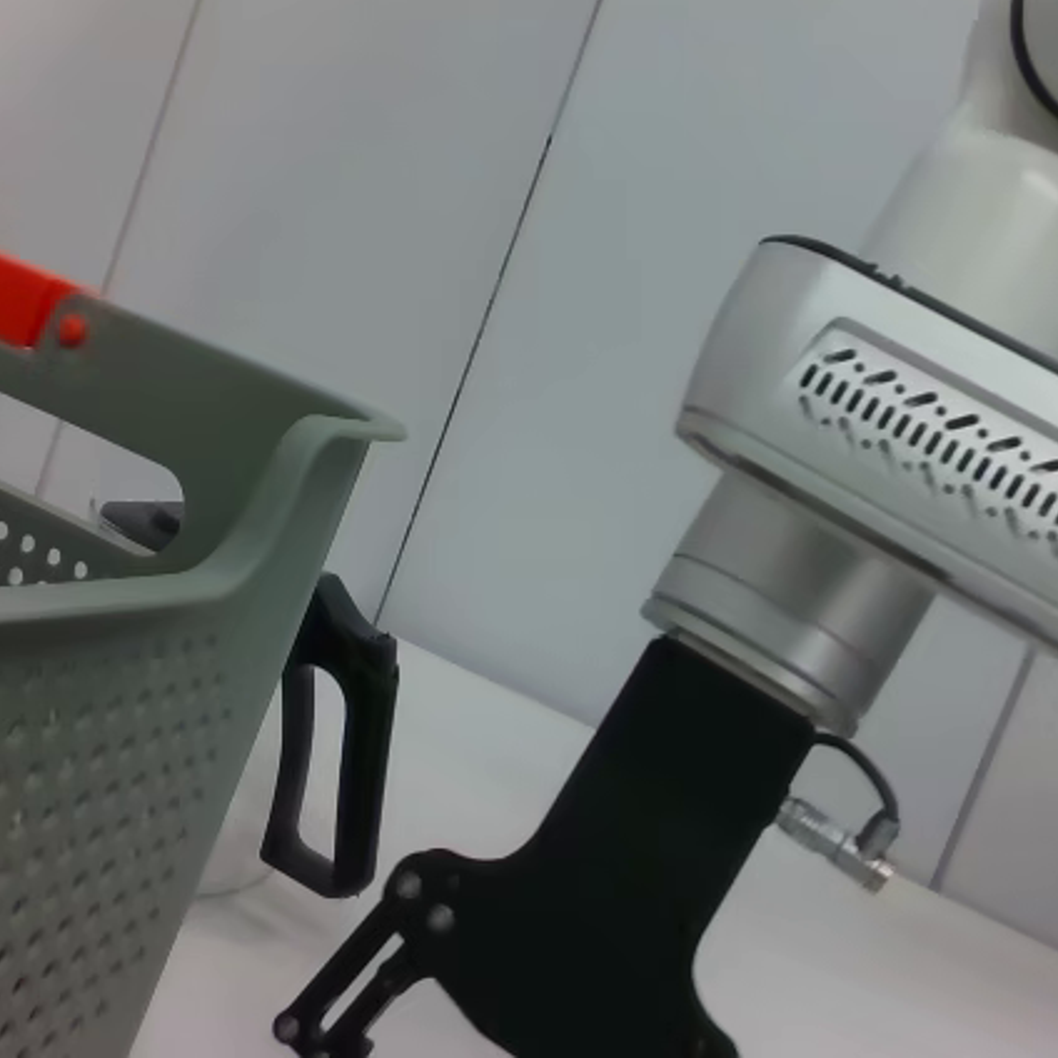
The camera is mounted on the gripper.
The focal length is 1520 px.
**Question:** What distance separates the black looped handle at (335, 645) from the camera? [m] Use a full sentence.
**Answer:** The distance between the lens and the black looped handle at (335, 645) is 0.517 m.

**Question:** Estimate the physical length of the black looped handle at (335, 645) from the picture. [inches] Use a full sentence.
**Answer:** The longest visible dimension of the black looped handle at (335, 645) is 4.0 in.

